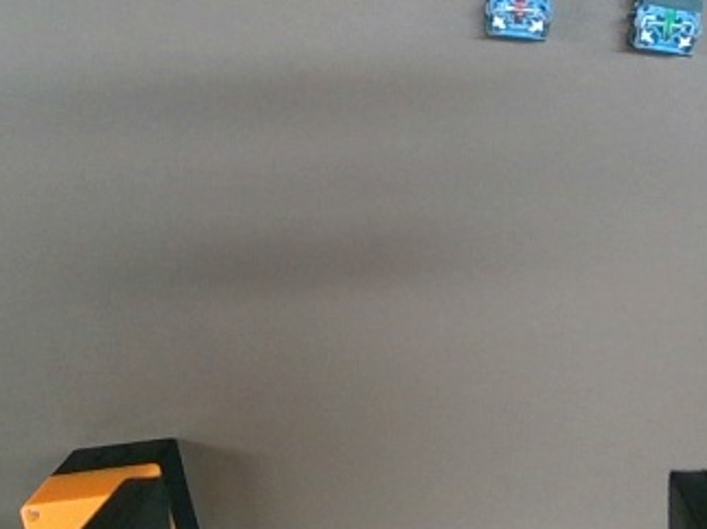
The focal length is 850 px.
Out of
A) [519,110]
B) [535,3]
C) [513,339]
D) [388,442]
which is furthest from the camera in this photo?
[388,442]

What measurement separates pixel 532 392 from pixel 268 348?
168 mm

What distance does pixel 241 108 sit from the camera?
505 mm

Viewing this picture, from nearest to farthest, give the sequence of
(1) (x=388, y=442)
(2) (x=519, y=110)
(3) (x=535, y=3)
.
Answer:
(3) (x=535, y=3)
(2) (x=519, y=110)
(1) (x=388, y=442)

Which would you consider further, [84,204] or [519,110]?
[84,204]

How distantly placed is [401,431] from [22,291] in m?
0.252

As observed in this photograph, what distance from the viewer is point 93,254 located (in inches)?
21.55

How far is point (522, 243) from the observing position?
504mm

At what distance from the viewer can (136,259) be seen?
54.4 cm

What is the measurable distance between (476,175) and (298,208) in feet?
0.356

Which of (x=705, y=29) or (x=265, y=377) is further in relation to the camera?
(x=265, y=377)

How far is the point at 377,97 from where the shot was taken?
49.1cm

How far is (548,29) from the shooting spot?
0.442m

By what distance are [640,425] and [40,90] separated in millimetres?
419

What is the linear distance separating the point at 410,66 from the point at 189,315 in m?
0.208

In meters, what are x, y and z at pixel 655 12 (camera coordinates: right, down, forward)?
(0.161, -0.135, 0.425)

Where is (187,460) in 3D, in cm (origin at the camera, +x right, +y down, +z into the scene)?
(-10.5, 12.5, 58.3)

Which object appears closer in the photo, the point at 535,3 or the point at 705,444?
the point at 535,3

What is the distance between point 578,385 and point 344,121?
0.219 meters

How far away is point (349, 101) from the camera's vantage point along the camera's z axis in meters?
0.494

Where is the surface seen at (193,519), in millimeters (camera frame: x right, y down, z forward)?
(-101, 165, 591)

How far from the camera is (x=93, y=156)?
52.8 centimetres

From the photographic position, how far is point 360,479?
57.0 cm
